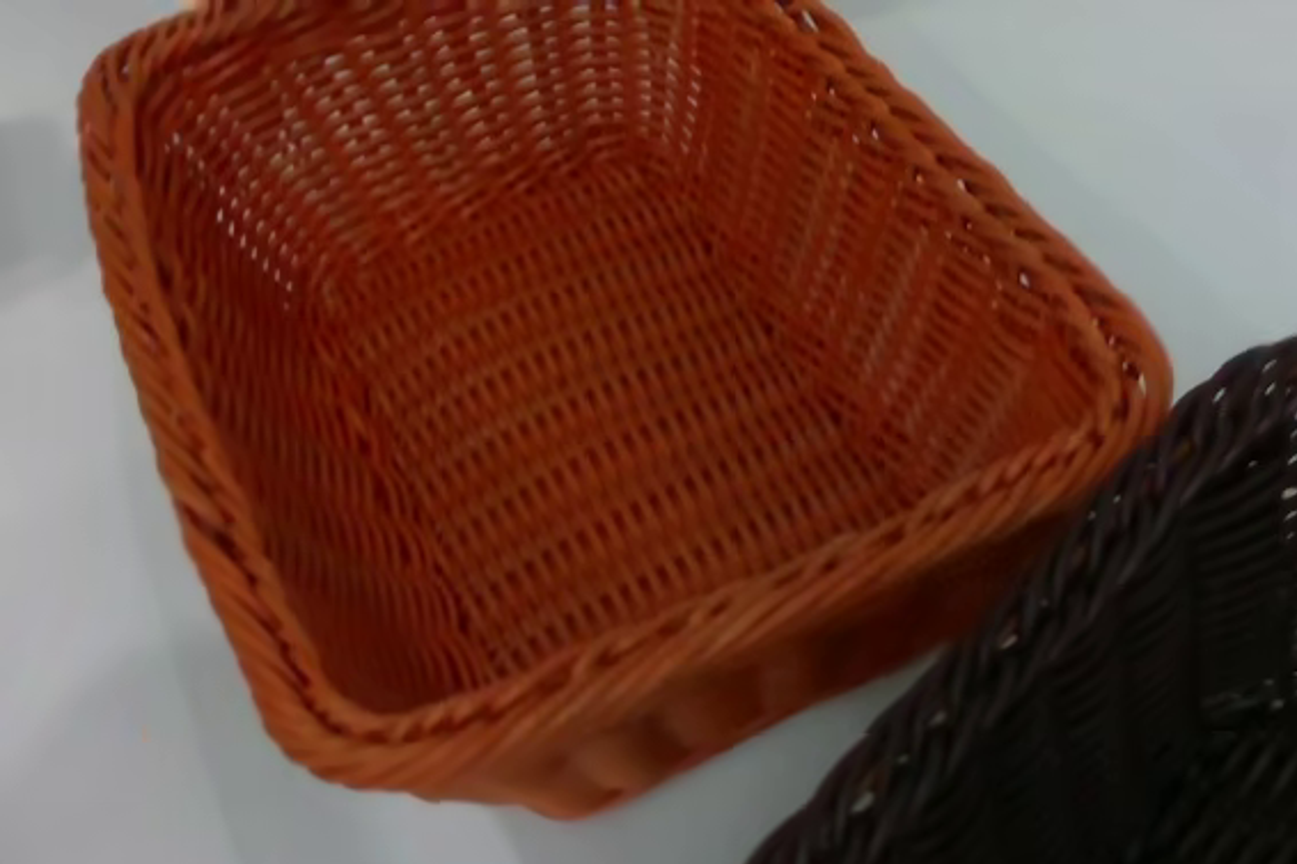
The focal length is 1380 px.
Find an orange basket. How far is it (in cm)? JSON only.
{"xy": [574, 390], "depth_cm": 41.9}
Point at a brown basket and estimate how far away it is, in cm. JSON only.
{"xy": [1146, 846], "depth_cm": 30.4}
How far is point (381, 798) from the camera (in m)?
0.356
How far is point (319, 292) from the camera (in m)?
0.459
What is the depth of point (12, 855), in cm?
36.0
